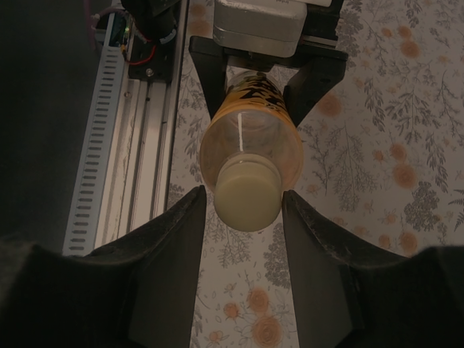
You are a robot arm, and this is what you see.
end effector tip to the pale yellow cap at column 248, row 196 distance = 1.4 centimeters.
